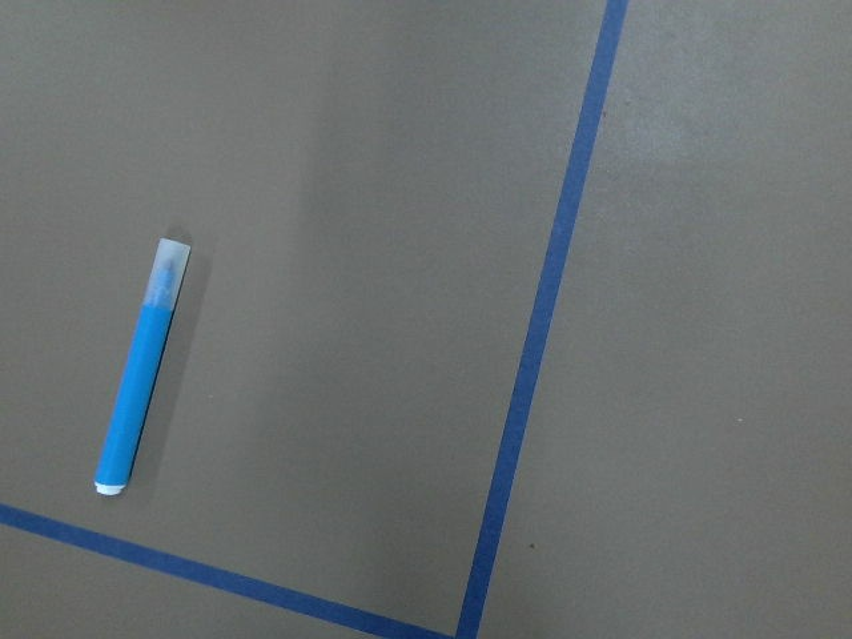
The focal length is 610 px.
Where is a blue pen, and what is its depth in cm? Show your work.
Position in the image: (173, 253)
Opposite edges: (107, 494), (176, 241)
Span in the image = sqrt((176 - 107)^2 + (494 - 241)^2) = 262 px
Physical span ≈ 13.3 cm
Distance from the camera = focal length * physical span / span in the image = 610 * 13.3 / 262 = 31.0 cm
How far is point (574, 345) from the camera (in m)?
0.300
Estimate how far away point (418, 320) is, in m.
0.309
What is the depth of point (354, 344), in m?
0.312
